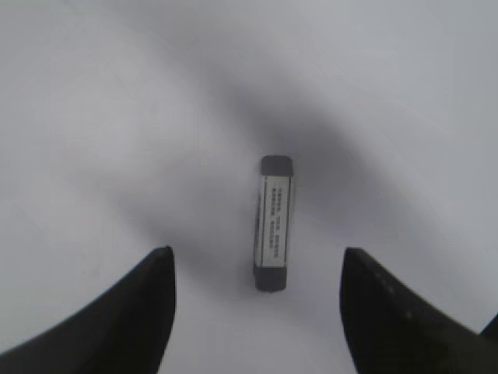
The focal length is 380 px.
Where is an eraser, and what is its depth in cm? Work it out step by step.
Pixel: (277, 171)
Edges: (268, 291), (277, 155)
Size in pixels = √((277 − 268)² + (291 − 155)²) = 136 px
Real size ≈ 6.8 cm
Depth = focal length × real size ÷ size in pixels = 380 × 6.8 ÷ 136 = 19.0 cm
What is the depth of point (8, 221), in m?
0.181
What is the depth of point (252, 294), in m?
0.199
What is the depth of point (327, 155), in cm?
19.3
